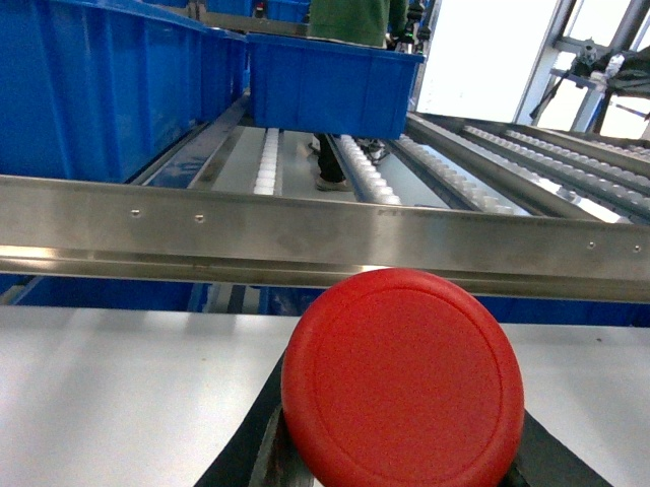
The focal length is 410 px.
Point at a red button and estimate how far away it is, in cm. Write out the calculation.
Location: (403, 381)
Endpoints: (281, 377), (521, 377)
Size in pixels = 521 - 281 = 240 px
True size ≈ 3.9 cm
Depth = focal length · true size / size in pixels = 410 · 3.9 / 240 = 6.7 cm
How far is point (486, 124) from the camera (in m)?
1.370
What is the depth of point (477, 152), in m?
0.756
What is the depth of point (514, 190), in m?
0.634
